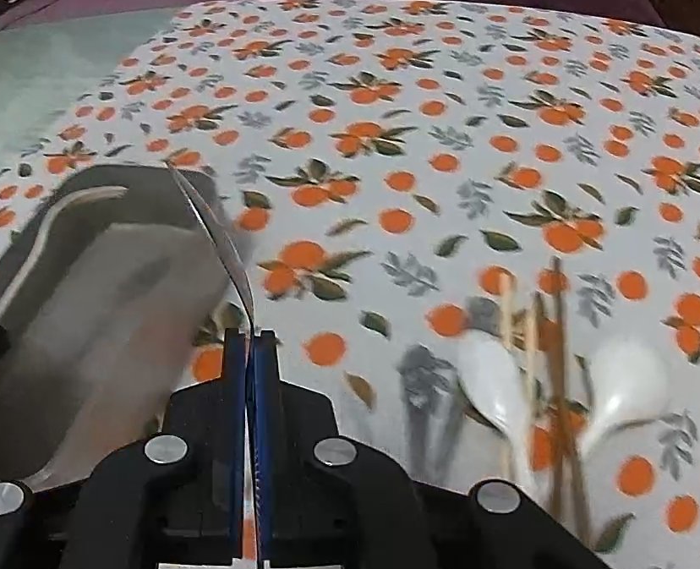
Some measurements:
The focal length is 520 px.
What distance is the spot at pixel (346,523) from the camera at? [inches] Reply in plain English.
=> Along the camera's viewing axis, the spot at pixel (346,523) is 2.9 in out.
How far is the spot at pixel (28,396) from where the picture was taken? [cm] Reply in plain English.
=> From the viewpoint of this photo, the spot at pixel (28,396) is 26.0 cm away.
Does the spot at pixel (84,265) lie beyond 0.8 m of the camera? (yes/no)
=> No.
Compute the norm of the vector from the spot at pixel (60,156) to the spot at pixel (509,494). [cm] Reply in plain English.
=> The distance from the spot at pixel (60,156) to the spot at pixel (509,494) is 47.8 cm.
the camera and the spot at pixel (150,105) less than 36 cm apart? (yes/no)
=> No.
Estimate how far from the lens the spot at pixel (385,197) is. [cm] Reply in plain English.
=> Relative to the camera, the spot at pixel (385,197) sits at a depth of 34.9 cm.
